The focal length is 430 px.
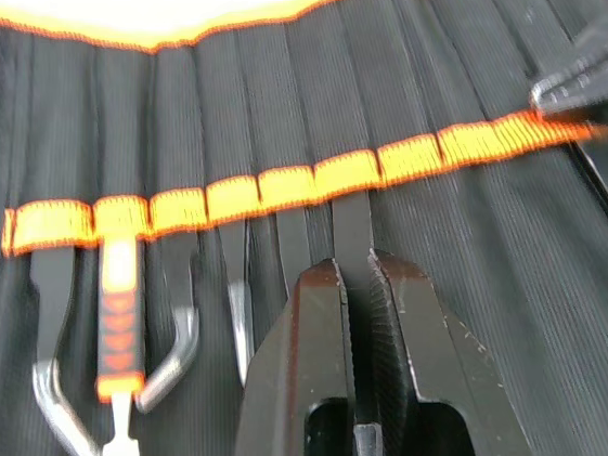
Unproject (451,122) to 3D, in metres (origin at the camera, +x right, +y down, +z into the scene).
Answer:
(0.039, -0.027, 0.109)

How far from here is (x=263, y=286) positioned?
0.102m

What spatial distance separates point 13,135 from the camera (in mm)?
121

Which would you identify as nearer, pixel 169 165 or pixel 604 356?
pixel 604 356

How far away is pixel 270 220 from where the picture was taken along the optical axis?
10.7 cm

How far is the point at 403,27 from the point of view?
12.3 centimetres

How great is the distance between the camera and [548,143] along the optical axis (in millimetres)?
106

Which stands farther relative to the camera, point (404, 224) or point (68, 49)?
point (68, 49)

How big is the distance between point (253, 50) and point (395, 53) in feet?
0.142

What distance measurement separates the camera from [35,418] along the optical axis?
9.8cm

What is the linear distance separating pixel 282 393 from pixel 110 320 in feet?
0.192

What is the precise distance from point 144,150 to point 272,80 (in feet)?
0.136

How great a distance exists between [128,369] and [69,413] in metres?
0.017

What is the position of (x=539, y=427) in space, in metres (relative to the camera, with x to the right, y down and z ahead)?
(0.048, 0.041, 0.085)

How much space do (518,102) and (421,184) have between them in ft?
0.116

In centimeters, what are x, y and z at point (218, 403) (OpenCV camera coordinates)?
(-1.9, 3.9, 9.6)

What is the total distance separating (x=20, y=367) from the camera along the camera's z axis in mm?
101

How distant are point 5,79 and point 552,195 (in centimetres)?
16.1

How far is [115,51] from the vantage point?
134mm

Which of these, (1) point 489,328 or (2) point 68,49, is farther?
(2) point 68,49

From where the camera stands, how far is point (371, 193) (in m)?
0.108
